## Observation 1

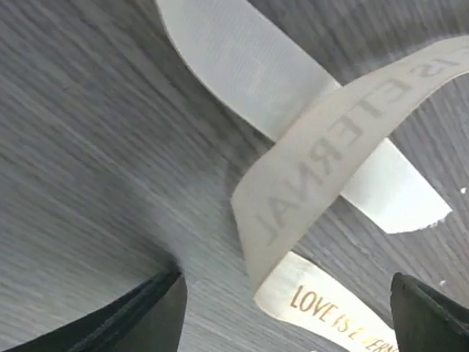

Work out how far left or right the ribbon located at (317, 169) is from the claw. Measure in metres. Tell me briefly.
Should be 0.009 metres right.
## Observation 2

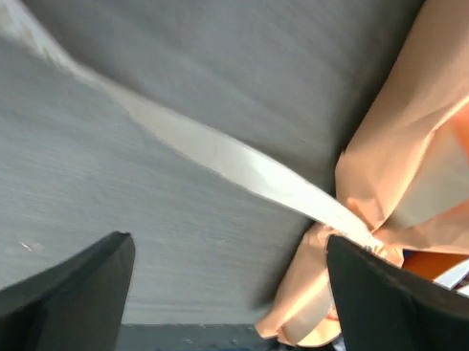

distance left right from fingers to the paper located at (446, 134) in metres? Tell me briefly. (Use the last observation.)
Something like 0.117 metres right.
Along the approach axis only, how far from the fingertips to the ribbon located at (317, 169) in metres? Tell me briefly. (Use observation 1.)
0.006 metres in the pointing direction.
